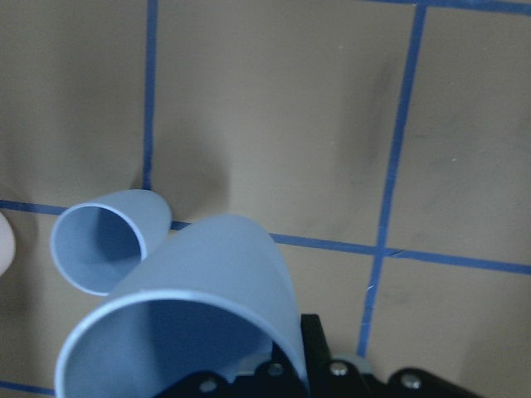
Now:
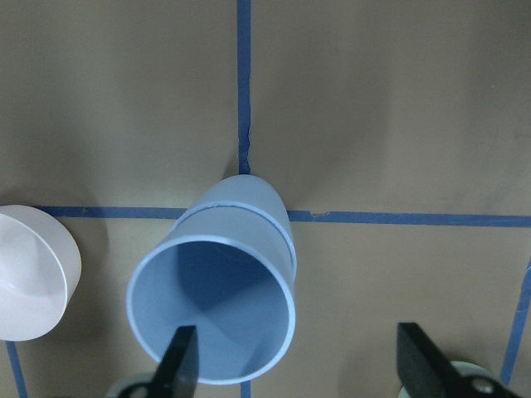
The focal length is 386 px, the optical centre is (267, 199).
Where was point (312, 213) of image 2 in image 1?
hidden
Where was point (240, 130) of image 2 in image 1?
[144, 155]
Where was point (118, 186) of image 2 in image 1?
[49, 189]
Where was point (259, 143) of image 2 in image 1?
[158, 166]
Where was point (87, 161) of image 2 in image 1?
[27, 167]
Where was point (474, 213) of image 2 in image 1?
[323, 239]
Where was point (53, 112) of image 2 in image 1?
[5, 127]
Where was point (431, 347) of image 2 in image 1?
on the gripper
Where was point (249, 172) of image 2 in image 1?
[150, 188]
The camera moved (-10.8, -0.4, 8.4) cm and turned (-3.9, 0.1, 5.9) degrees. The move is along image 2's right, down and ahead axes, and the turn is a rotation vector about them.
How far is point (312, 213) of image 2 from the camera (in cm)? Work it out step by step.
Same point in image 1: hidden, so can't triangulate
Depth by eye: about 31.8 cm
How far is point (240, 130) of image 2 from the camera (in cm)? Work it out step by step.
Same point in image 1: (144, 155)
Lens distortion: small
Without the rotation = (144, 155) rotated by (3.9, -0.1, -5.9) degrees = (137, 141)
Parallax in x = 137 - 240 = -103 px
Pixels from centre = 137 - 267 = -130 px
Depth = (focal length * move right - pixels from centre * move ahead) / parallax = (386 * (-10.8) - (-130) * 8.4) / (-103) = (-4168.8 - (-1092)) / (-103) = -3076.8 / (-103) = 29.9 cm
